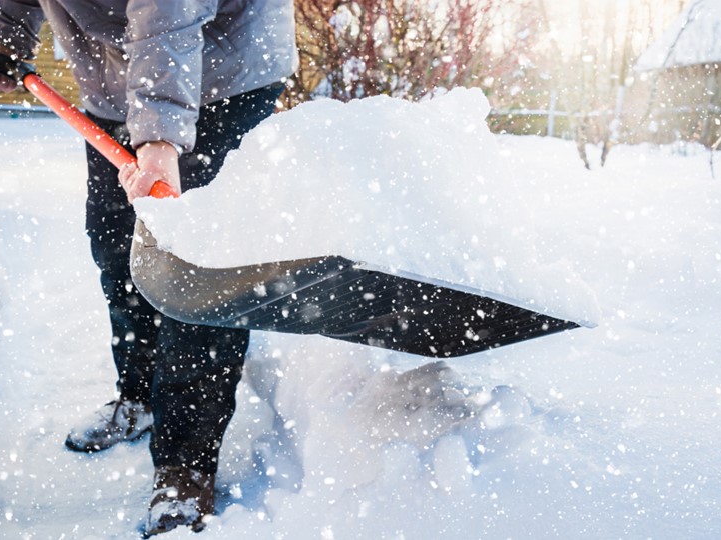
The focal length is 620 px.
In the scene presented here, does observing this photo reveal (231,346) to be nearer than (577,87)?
Yes

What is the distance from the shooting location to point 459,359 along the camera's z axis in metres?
1.72

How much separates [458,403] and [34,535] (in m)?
0.99

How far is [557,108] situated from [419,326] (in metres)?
14.4

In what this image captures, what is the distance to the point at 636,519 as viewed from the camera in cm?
101

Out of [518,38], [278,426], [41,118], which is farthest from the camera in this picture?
[41,118]

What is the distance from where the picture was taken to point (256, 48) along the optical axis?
1.46 metres

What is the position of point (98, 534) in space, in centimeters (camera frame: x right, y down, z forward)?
(-59, 60, 140)

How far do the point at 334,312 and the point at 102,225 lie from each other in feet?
2.67

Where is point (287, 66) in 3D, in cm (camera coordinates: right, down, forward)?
(-19, -52, 159)

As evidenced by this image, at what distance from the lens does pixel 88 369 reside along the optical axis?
2.17 meters

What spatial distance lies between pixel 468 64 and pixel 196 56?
9.59 feet

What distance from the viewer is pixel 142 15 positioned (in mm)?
1144

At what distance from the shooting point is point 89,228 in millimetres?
1673

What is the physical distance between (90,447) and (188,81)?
1.10 meters

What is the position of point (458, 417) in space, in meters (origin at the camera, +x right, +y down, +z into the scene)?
(0.21, 0.32, 1.35)

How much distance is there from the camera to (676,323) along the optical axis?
1.90 m

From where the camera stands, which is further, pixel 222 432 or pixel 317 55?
pixel 317 55

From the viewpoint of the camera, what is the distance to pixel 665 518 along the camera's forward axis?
1009mm

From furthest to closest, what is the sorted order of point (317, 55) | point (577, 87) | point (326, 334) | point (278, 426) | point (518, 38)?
point (577, 87)
point (518, 38)
point (317, 55)
point (278, 426)
point (326, 334)

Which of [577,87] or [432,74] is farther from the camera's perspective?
[577,87]

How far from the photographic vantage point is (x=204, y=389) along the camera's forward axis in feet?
4.65

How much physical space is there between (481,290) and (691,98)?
1437cm
